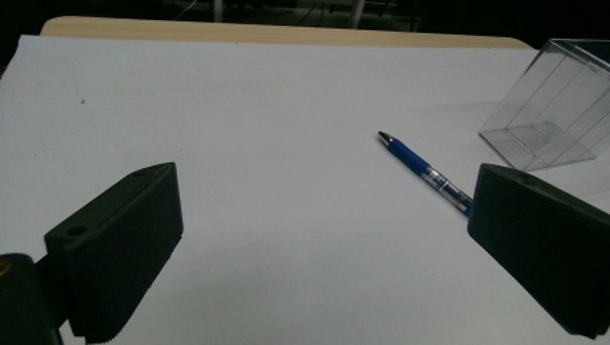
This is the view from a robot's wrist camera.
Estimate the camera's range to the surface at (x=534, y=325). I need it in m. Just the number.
0.189

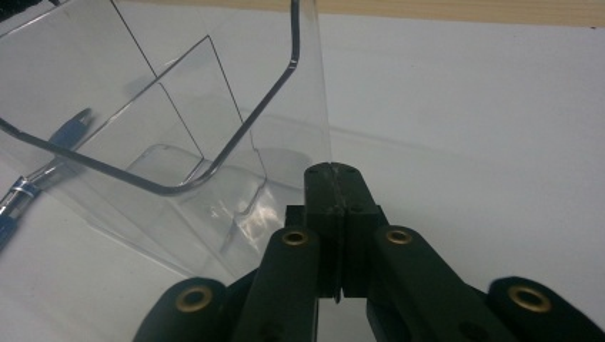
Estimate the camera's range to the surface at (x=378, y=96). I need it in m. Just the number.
0.194

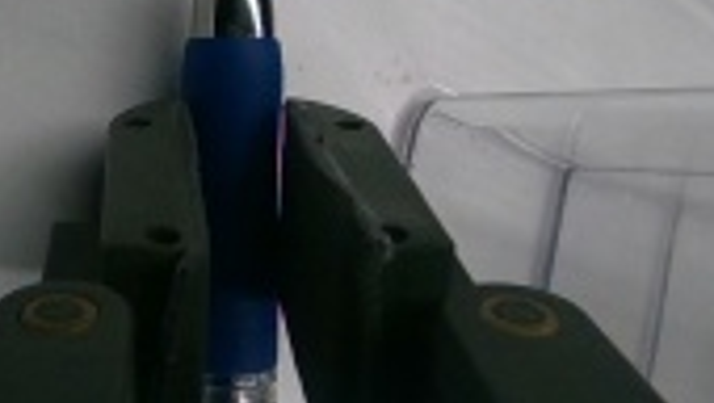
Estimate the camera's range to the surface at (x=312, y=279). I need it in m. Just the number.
0.090

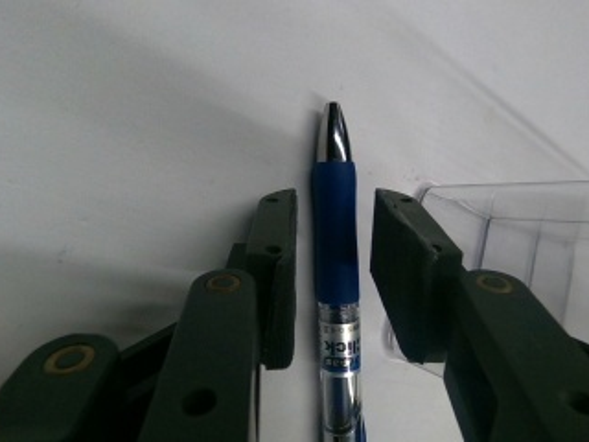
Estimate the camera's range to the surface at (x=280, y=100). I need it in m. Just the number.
0.107

